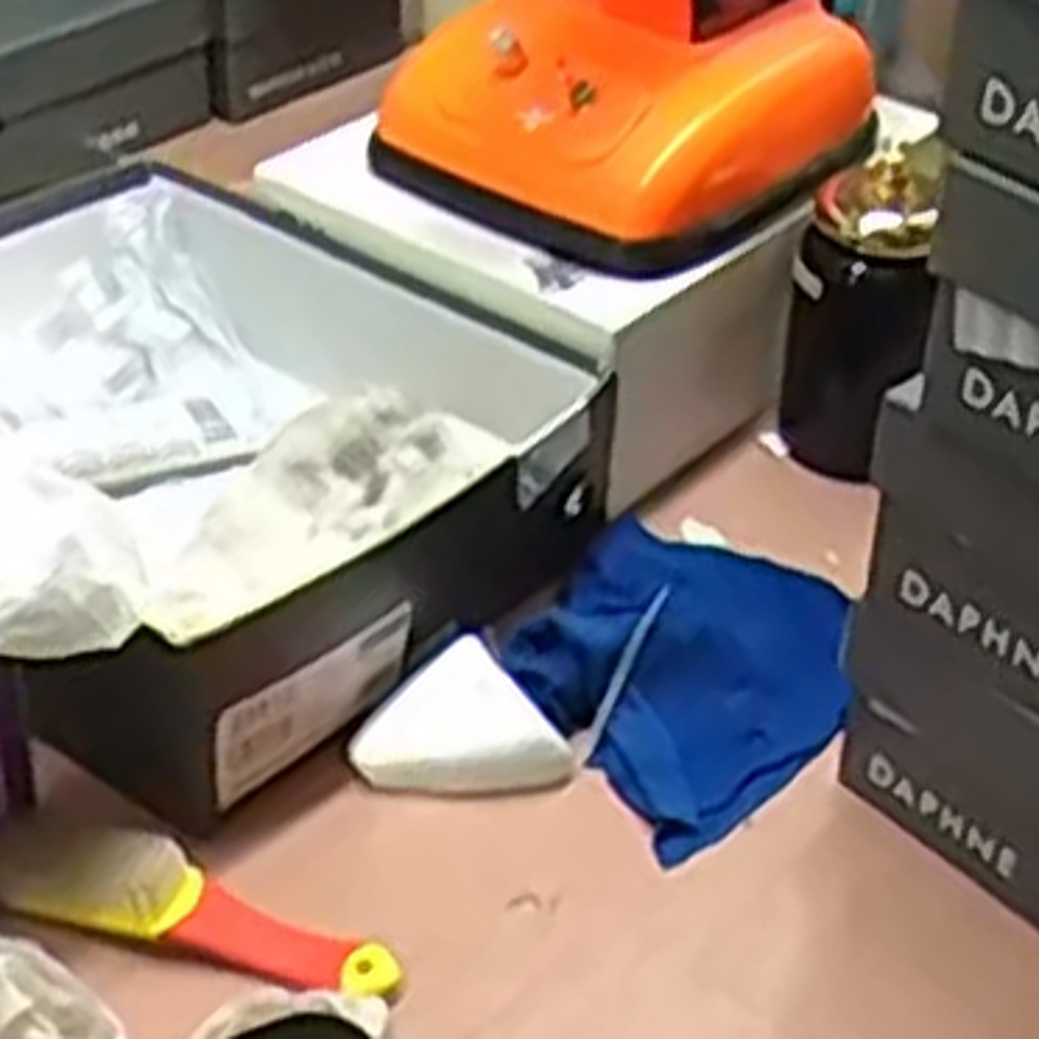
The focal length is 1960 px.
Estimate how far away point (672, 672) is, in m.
0.818
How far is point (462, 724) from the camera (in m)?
0.768
